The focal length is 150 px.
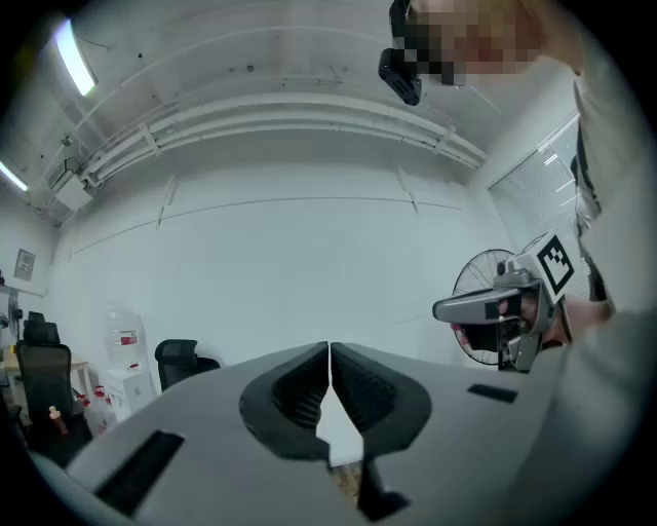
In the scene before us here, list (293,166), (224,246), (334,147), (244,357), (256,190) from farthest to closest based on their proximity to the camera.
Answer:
(334,147), (293,166), (256,190), (224,246), (244,357)

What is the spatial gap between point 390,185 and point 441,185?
908 mm

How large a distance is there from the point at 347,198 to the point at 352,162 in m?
0.543

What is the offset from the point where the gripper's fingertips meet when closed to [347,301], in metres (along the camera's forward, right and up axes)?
(0.963, 0.123, -0.216)

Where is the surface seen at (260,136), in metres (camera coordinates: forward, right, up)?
(1.466, -0.828, 1.538)

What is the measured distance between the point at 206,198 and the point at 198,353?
4.216 feet

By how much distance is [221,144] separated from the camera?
1.362 meters

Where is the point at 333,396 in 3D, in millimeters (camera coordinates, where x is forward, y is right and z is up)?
(801, 26, -837)

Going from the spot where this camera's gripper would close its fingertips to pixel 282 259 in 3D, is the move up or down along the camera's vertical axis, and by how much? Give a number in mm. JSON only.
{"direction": "up", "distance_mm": 83}

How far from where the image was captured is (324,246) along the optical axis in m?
1.168

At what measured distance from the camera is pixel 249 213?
3.794ft

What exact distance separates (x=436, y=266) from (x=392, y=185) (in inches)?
37.41

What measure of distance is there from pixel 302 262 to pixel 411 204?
4.126ft

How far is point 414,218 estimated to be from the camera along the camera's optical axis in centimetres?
139.9

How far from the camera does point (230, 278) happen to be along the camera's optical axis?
0.993m

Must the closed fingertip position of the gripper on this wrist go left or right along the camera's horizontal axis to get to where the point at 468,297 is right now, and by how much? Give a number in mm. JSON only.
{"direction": "right", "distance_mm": 140}

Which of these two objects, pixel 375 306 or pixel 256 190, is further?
pixel 256 190

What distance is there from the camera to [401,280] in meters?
1.183

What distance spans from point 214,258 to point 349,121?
1.609 m

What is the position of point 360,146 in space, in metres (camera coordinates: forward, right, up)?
(1.630, 0.394, 1.450)

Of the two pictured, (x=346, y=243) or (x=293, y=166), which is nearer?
(x=346, y=243)

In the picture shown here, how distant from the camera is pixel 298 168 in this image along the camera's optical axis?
1.365 m

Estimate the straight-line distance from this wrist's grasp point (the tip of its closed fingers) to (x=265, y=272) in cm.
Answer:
104.1

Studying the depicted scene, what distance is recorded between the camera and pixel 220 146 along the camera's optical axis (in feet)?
4.432

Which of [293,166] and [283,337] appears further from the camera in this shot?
[293,166]

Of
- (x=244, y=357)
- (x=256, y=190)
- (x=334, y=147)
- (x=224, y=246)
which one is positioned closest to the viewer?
(x=244, y=357)

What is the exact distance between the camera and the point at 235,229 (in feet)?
3.608
